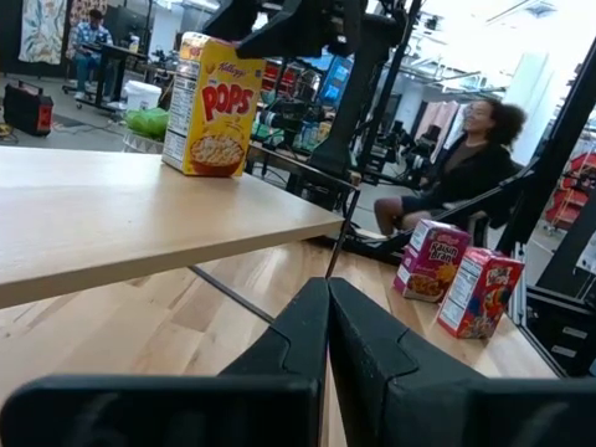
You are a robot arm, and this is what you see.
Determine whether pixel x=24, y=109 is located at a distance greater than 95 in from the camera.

Yes.

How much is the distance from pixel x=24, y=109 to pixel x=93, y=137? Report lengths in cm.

60.5 cm.

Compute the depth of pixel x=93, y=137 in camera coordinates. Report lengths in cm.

388.2 cm.

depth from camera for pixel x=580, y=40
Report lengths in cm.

401.0 cm.

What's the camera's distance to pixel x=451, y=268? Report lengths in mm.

629 mm.

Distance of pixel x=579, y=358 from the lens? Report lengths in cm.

78.4 cm.

